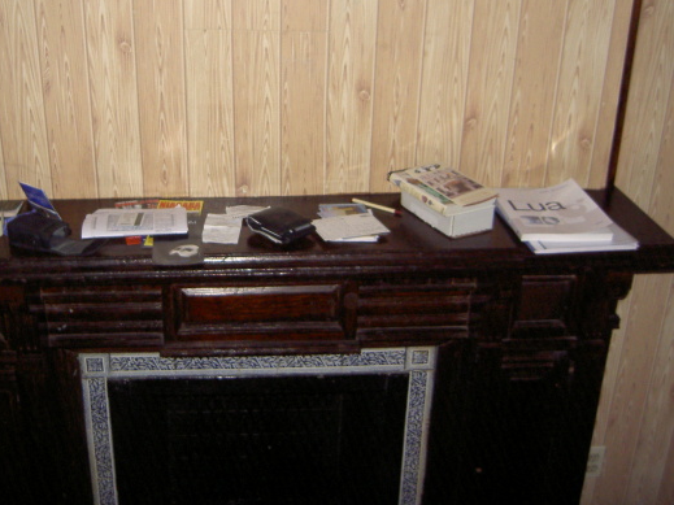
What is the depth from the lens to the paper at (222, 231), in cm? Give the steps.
Edge pixels: (202, 229), (241, 229)
Physical span across the view ≈ 8.3 cm
Span in pixels = 241 - 202 = 39 px
Focal length ≈ 820 px
Depth = focal length × physical span / span in pixels = 820 × 8.3 / 39 = 174.5 cm
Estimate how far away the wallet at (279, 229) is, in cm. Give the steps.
Edge pixels: (252, 213), (303, 238)
Physical span across the view ≈ 12.1 cm
Span in pixels = √((303 - 252)² + (238 - 213)²) = 57 px
Depth = focal length × physical span / span in pixels = 820 × 12.1 / 57 = 174.1 cm
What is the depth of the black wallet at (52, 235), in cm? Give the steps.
Edge pixels: (5, 233), (99, 241)
Physical span across the view ≈ 19.6 cm
Span in pixels = √((99 - 5)² + (241 - 233)²) = 94 px
Depth = focal length × physical span / span in pixels = 820 × 19.6 / 94 = 171.0 cm
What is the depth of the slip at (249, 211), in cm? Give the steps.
Edge pixels: (225, 207), (270, 207)
Physical span across the view ≈ 10.0 cm
Span in pixels = 270 - 225 = 45 px
Depth = focal length × physical span / span in pixels = 820 × 10.0 / 45 = 182.2 cm
